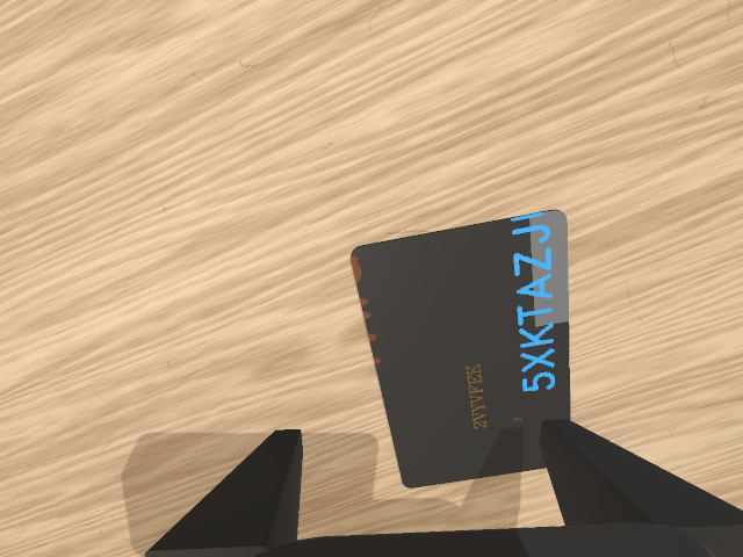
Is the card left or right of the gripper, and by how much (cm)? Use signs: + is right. +1.5
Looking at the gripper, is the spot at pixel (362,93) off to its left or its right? left
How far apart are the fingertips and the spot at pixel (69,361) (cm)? 9.9
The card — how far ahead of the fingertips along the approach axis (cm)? 1.7
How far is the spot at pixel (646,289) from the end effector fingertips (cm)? 7.0
